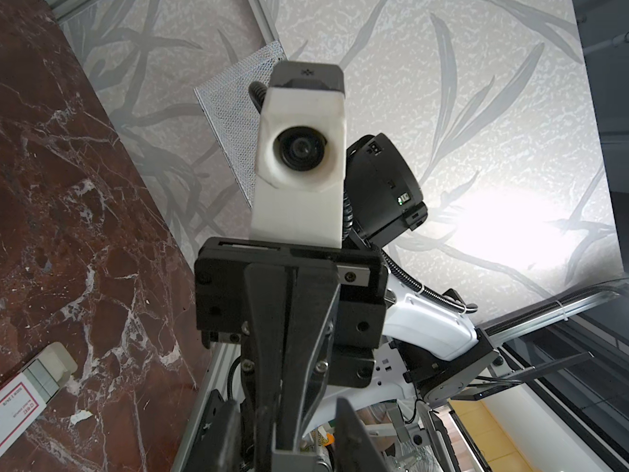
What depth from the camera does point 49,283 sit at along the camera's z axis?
339 millimetres

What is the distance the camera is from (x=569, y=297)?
2.762ft

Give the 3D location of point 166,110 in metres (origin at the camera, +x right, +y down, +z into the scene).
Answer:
(-0.326, -0.257, 0.664)

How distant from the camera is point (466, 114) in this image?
28.43 inches

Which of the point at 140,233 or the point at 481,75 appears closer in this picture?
the point at 140,233

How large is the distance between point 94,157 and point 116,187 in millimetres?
58

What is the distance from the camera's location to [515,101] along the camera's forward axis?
722 millimetres

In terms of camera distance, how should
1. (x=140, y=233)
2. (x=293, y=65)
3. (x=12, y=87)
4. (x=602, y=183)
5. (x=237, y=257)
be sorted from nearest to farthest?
(x=293, y=65) < (x=237, y=257) < (x=12, y=87) < (x=140, y=233) < (x=602, y=183)

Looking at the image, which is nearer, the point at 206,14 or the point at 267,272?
the point at 267,272

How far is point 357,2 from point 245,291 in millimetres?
703

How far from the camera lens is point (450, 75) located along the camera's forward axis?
700 mm

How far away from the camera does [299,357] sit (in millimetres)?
117

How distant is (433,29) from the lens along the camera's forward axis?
2.215 ft

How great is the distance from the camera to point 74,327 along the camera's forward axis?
0.351 m

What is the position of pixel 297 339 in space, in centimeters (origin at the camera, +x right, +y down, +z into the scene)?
(-0.7, 3.7, 12.2)

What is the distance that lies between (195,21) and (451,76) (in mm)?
547

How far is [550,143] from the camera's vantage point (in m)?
0.749

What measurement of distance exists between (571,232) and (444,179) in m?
0.331

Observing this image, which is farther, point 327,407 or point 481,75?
point 481,75

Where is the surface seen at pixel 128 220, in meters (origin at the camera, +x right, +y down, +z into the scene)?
(-0.336, -0.026, 0.537)

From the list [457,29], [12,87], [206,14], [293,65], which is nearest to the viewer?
[293,65]

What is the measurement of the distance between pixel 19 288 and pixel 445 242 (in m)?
0.790

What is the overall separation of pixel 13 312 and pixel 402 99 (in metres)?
0.728
